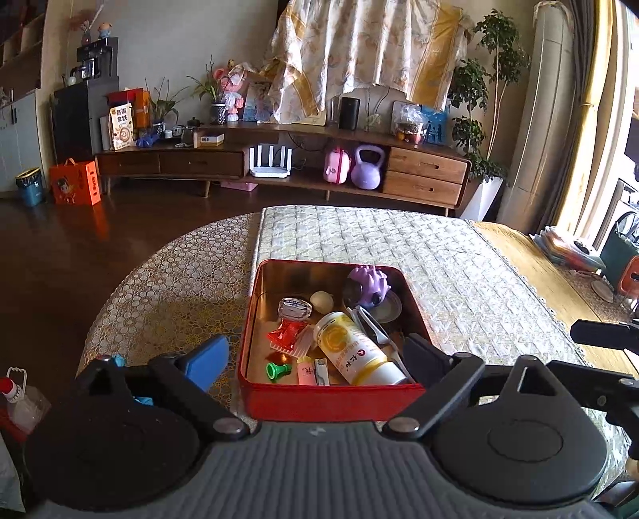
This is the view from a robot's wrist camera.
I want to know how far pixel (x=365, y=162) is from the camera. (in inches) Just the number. 66.6
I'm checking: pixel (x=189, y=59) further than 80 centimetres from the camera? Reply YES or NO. YES
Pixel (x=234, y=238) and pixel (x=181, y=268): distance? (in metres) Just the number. 0.120
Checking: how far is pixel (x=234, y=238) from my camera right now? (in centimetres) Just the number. 53.0
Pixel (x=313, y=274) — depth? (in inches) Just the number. 15.1
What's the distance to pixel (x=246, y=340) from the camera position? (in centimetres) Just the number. 25.9
